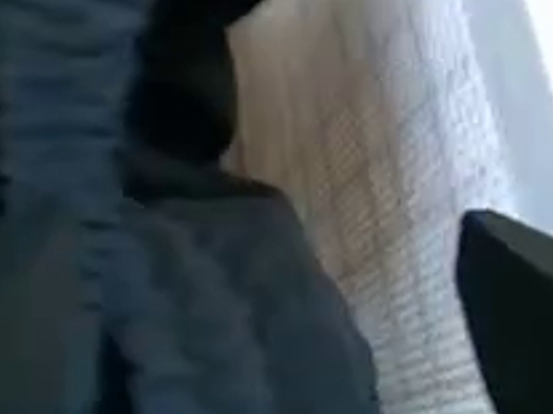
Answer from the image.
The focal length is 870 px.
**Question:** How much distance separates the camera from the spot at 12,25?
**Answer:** 140 millimeters

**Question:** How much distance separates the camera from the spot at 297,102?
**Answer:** 381 millimeters

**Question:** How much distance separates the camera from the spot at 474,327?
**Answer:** 108 millimeters

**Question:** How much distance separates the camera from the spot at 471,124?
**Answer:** 230 millimeters

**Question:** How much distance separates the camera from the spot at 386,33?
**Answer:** 289 millimeters

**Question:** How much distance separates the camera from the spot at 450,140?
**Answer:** 242 millimeters

